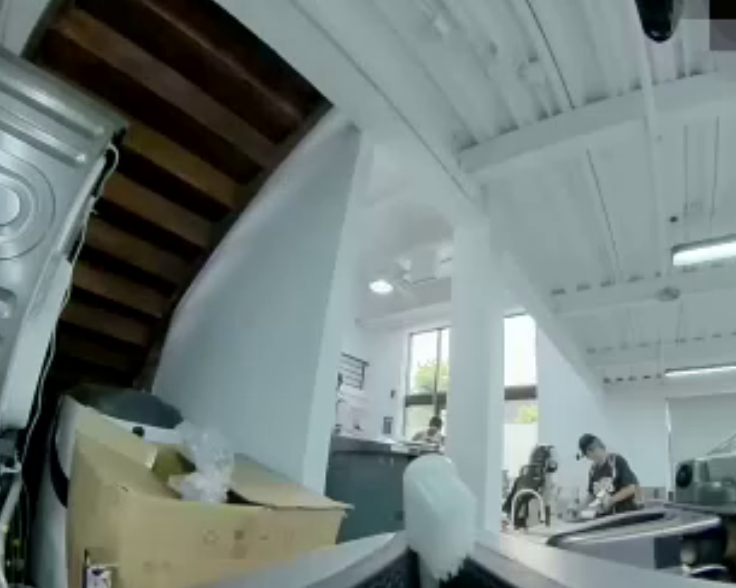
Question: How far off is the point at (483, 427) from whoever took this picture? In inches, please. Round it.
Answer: The point at (483, 427) has a depth from the camera of 63 in.

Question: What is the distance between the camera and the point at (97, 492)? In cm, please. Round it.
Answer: The point at (97, 492) has a depth from the camera of 55 cm.

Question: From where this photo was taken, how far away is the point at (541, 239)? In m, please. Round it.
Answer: Measured from the camera, the point at (541, 239) is 2.63 m away.

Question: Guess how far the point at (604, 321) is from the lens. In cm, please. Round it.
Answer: The distance from the camera to the point at (604, 321) is 352 cm.

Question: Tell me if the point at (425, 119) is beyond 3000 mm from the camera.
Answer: no

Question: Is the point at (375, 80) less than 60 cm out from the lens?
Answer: no

